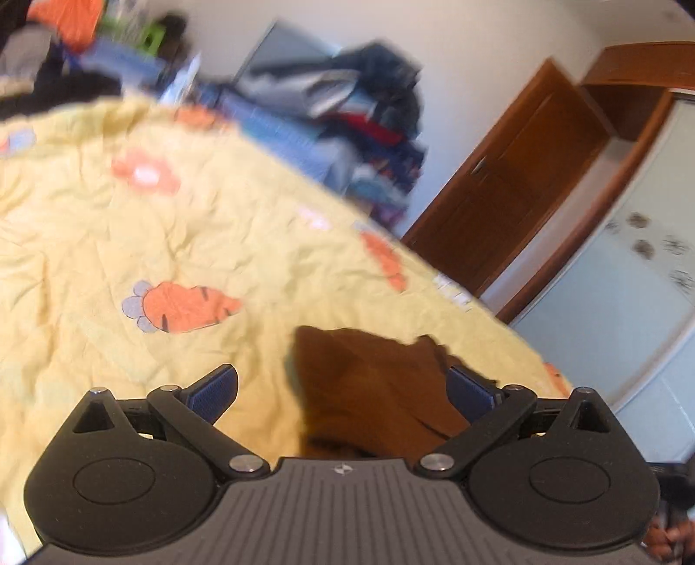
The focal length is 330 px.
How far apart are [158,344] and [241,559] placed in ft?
0.640

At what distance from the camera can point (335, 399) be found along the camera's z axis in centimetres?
24.0

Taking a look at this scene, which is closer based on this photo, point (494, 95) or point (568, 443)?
point (568, 443)

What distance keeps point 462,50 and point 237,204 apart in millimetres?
2300

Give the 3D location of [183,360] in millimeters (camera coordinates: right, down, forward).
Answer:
(-110, 48, 200)

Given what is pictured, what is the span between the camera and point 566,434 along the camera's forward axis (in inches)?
2.35

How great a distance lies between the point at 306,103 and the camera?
1.444 m

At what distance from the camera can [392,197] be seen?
1.972 metres

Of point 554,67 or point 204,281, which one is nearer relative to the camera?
point 204,281

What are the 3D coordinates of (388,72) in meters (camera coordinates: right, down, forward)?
(0.257, -1.262, 1.577)

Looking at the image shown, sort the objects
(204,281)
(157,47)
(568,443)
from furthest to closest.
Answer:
(157,47), (204,281), (568,443)

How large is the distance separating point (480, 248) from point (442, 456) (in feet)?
8.715

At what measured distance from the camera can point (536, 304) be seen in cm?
140.6

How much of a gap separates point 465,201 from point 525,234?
0.618 meters

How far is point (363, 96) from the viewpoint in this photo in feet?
5.174

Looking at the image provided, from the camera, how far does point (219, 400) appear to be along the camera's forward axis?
11.3 centimetres

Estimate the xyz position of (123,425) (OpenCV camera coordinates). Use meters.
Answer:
(-0.058, 0.036, 0.066)

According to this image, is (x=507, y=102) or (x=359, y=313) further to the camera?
(x=507, y=102)

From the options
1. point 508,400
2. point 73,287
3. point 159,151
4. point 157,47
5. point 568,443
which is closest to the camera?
point 568,443

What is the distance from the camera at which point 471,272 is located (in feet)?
8.407

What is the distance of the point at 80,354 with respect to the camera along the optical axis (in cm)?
14.8

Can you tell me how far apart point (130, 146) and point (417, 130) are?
1.796 metres

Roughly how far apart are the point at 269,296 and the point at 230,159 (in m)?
0.294
